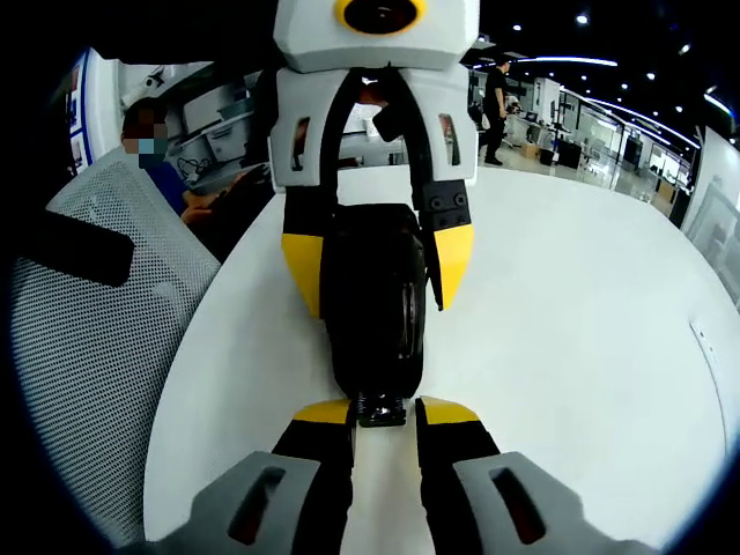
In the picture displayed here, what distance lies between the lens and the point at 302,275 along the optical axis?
0.118 meters

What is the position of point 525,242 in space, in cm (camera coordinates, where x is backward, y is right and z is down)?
(-23.7, 16.3, -4.6)

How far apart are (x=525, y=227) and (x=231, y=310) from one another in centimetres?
33.4

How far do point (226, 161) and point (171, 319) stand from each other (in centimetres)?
131.2

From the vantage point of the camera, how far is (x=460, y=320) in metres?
0.169

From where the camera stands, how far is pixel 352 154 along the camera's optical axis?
34.45 inches

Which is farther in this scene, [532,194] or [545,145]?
[545,145]

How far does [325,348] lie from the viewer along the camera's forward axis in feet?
0.519

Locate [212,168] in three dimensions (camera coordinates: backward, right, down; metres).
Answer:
(-1.061, -0.967, -0.668)

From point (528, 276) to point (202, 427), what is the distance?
28.8cm

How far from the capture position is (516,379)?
0.428ft

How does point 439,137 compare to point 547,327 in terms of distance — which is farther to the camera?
point 547,327

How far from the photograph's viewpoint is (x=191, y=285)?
20.8 cm

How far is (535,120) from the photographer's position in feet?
10.503

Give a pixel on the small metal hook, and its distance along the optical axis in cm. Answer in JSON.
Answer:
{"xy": [379, 407], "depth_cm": 10.8}

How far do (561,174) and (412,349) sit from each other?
4.149 meters

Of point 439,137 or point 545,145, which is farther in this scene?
point 545,145

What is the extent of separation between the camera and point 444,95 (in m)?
0.088
